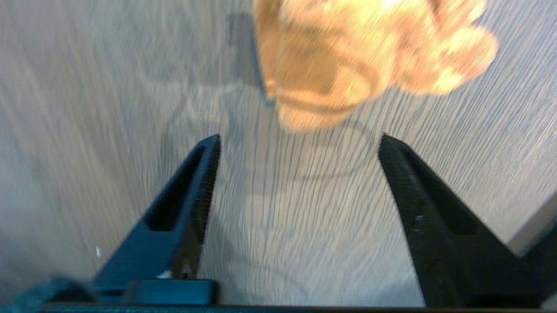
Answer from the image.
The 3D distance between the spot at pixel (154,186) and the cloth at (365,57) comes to 266 millimetres.
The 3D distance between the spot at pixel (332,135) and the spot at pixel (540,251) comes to 309 millimetres.
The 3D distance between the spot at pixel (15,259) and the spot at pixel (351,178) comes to 510 millimetres.
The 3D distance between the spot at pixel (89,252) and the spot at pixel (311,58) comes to 419 millimetres.
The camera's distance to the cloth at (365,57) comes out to 205 millimetres.
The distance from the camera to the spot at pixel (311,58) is 208 millimetres.
